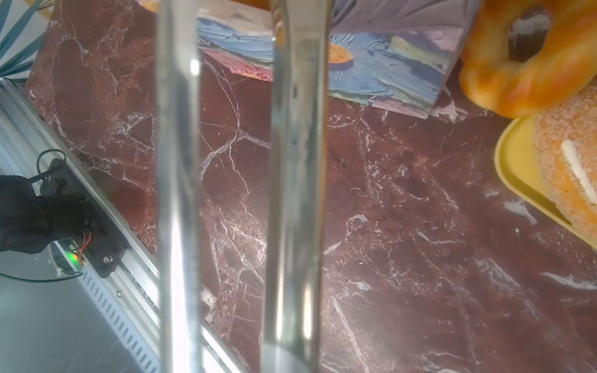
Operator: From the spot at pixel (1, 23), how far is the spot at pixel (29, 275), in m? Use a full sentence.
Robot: The distance separating the spot at pixel (1, 23) and the spot at pixel (29, 275) is roughly 0.410 m.
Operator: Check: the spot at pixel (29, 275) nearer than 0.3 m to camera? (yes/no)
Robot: no
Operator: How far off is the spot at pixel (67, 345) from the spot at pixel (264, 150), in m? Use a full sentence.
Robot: From the spot at pixel (264, 150) to the spot at pixel (67, 345) it is 0.455 m.
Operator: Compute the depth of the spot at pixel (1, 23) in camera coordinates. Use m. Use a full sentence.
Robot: Seen from the camera, the spot at pixel (1, 23) lies at a depth of 0.476 m.
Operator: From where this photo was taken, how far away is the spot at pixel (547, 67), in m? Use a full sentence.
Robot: The photo places the spot at pixel (547, 67) at a depth of 0.241 m.
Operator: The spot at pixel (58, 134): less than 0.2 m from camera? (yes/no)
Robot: no
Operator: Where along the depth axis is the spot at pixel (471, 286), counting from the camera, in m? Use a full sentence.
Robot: The distance between the lens and the spot at pixel (471, 286) is 0.317 m.
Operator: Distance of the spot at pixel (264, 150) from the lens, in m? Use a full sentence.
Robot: From the lens, the spot at pixel (264, 150) is about 0.373 m away.
